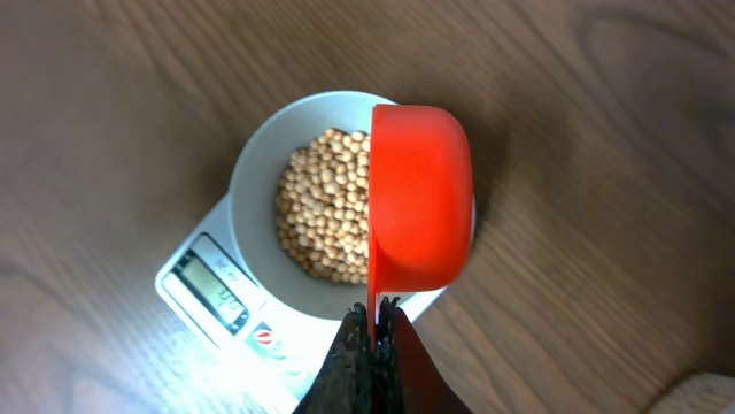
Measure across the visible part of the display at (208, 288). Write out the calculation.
Actual span ≈ 5.4 cm
Edge pixels: (186, 264), (237, 319)
Span in the image = sqrt((237 - 186)^2 + (319 - 264)^2) = 75 px
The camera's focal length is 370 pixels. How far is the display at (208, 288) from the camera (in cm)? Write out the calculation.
Depth = focal length * actual span / span in the image = 370 * 5.4 / 75 = 26.6 cm
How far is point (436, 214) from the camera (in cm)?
9.1
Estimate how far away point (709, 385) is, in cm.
22.4
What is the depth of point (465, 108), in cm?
27.2
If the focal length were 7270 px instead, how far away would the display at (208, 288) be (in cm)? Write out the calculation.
Depth = focal length * actual span / span in the image = 7270 * 5.4 / 75 = 523.4 cm
